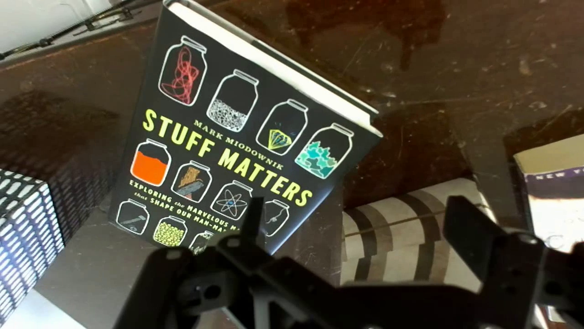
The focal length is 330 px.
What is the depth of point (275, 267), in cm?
9.4
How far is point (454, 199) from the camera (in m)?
0.151
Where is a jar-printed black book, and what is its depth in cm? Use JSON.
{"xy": [248, 130], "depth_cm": 22.2}
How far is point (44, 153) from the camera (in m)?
0.304
